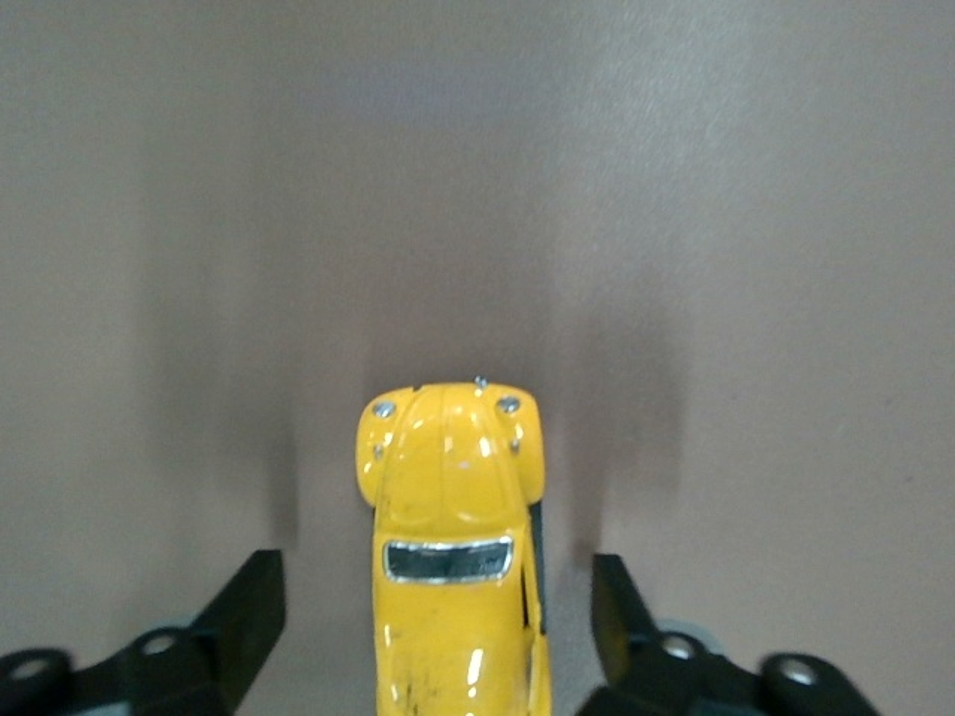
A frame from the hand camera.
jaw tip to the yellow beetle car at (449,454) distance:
2.0 in
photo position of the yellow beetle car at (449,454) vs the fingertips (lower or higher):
higher
